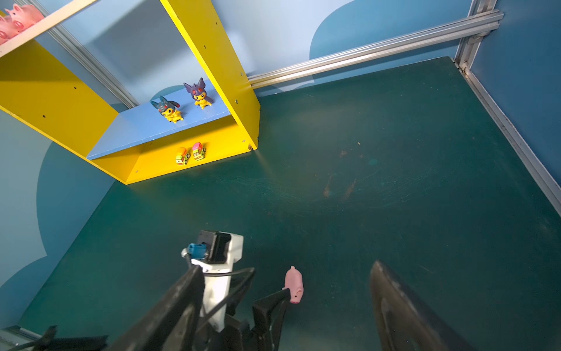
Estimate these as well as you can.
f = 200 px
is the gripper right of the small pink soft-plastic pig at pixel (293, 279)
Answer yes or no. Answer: no
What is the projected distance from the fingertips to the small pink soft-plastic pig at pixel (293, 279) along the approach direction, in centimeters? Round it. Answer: 16 cm in the pointing direction.
